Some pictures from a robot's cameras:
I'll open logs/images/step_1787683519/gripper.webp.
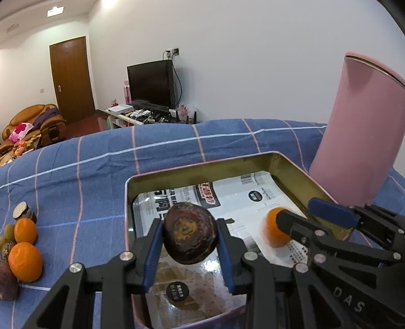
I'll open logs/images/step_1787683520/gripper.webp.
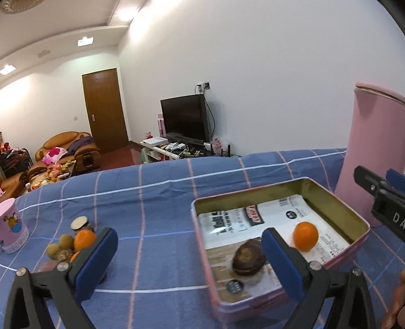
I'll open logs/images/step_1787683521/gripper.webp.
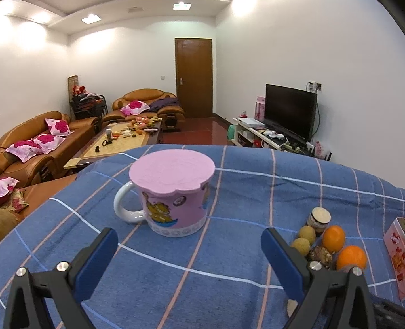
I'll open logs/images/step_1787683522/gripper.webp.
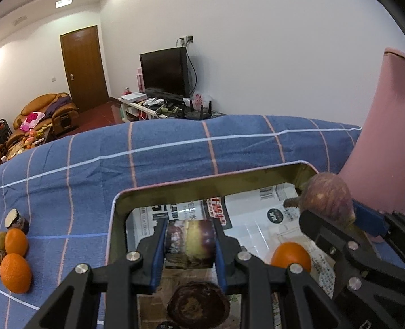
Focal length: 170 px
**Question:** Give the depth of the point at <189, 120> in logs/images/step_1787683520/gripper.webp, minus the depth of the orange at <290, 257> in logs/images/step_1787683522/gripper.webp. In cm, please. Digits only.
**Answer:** 156

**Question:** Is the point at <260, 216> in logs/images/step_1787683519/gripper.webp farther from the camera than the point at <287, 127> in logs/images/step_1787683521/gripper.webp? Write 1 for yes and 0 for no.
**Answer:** 0

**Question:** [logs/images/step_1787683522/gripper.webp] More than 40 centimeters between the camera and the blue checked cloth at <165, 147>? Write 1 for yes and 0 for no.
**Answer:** 0

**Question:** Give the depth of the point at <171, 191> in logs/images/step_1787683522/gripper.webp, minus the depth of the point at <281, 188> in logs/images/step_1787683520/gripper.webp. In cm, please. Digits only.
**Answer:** -10

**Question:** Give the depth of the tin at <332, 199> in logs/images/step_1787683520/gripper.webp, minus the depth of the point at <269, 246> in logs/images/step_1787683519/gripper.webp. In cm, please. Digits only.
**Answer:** 4

